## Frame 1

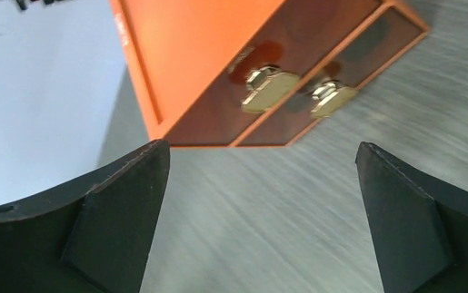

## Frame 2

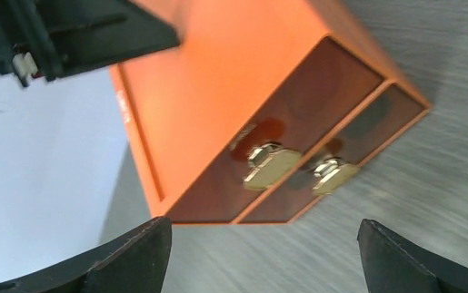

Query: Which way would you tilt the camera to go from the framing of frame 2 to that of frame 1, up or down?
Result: Down
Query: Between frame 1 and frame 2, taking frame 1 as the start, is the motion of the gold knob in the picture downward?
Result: Yes
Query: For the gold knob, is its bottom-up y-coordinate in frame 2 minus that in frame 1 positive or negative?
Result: Negative
